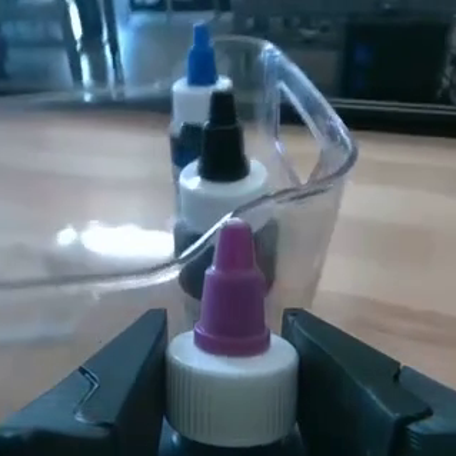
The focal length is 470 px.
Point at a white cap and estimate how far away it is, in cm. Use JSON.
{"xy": [232, 393], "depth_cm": 8.3}
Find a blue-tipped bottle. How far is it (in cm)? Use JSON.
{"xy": [195, 86], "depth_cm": 20.8}
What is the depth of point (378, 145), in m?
0.373
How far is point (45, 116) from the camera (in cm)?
47.6
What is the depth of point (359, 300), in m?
0.233
